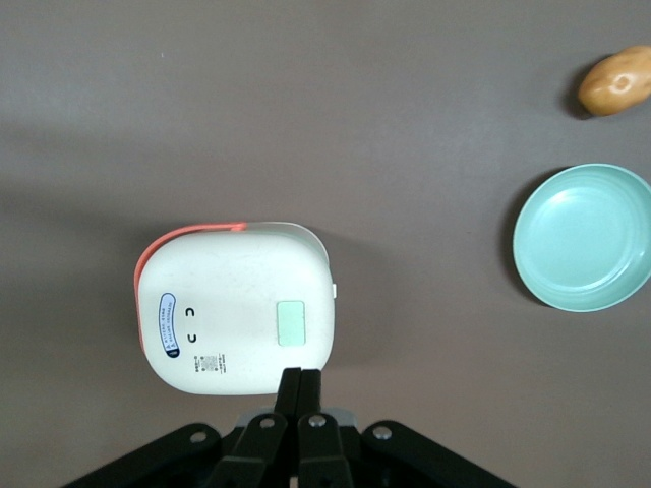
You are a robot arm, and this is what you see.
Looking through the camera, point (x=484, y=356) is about 56.4 cm away.
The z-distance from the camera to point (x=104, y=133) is 51.8 cm.
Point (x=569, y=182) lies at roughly 51.2 cm from the camera.
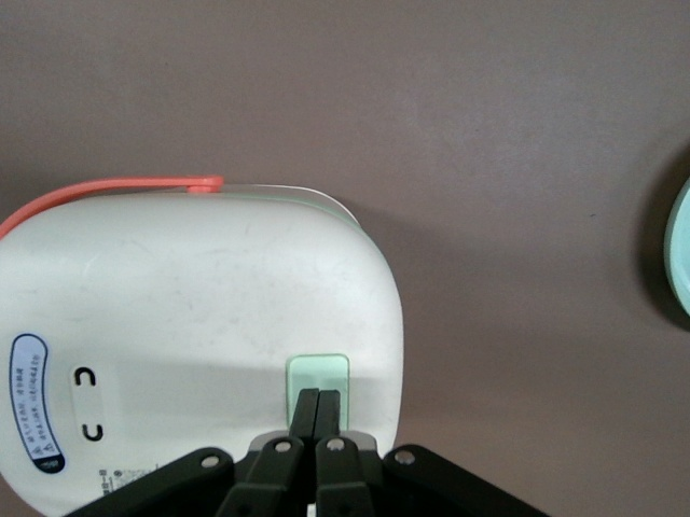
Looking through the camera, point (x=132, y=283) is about 15.9 cm away.
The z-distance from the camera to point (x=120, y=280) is 15.9 cm.
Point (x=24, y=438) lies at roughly 17.2 cm from the camera.
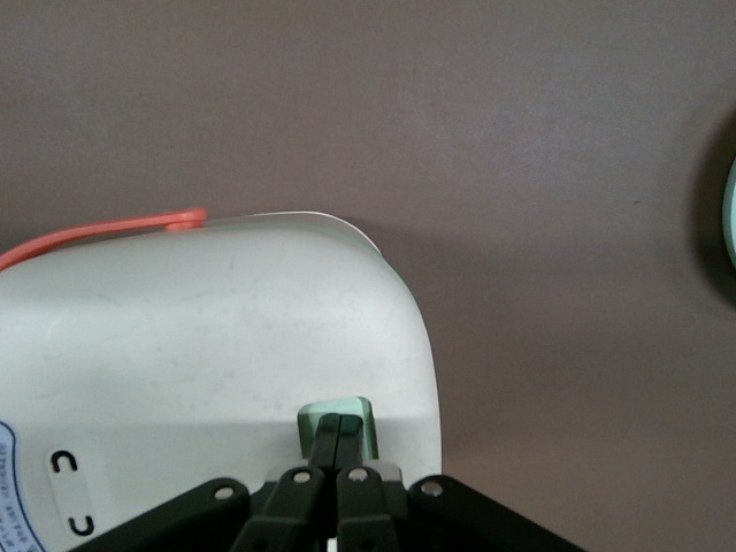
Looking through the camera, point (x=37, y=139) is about 29.7 cm away.
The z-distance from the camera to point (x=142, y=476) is 15.2 cm.
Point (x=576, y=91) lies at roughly 31.1 cm from the camera.
